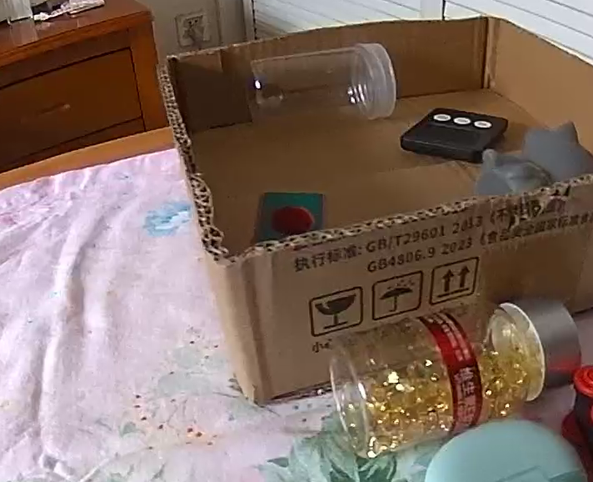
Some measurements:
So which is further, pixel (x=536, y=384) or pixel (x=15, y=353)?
pixel (x=15, y=353)
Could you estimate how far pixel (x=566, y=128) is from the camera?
11.8 inches
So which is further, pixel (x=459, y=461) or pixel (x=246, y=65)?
pixel (x=246, y=65)
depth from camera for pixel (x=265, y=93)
15.0 inches
